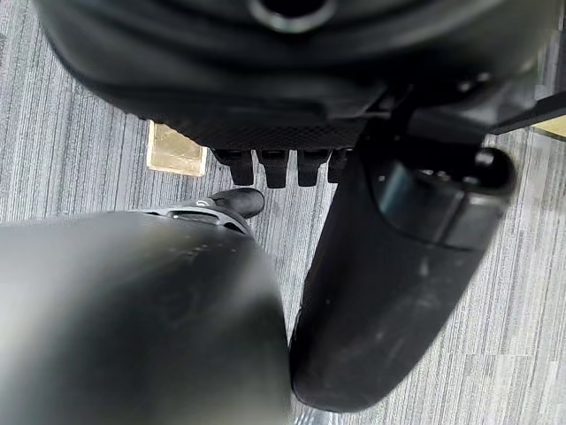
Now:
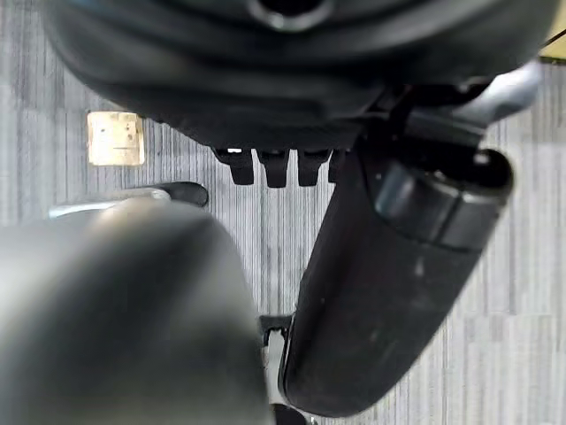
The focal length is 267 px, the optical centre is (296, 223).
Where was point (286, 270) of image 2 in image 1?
hidden
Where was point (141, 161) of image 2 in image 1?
[201, 173]
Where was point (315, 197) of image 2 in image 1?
hidden
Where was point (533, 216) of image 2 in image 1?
[531, 272]
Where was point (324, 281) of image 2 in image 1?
on the gripper
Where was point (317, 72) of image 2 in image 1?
on the gripper
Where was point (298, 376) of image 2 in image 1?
on the gripper
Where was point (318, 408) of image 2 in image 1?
on the gripper
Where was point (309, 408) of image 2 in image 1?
on the gripper
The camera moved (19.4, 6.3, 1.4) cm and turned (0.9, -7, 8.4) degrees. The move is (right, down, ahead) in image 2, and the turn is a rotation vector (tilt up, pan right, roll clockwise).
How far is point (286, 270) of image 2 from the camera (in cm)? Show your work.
Same point in image 1: hidden, so can't triangulate
Depth ≈ 62.8 cm
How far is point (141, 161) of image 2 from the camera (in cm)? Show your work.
Same point in image 1: (201, 173)
Lens distortion: small
Corrected for the turn = (201, 173) rotated by (-0.9, 7, -8.4) degrees = (231, 191)
Disparity in x = 231 - 141 = 90 px
Pixels from centre = 231 - 296 = -65 px
Depth = (focal length × move right - pixels from centre × move ahead) / disparity = (267 × 19.4 - (-65) × 1.4) / 90 = (5179.8 - (-91)) / 90 = 5270.8 / 90 = 58.6 cm
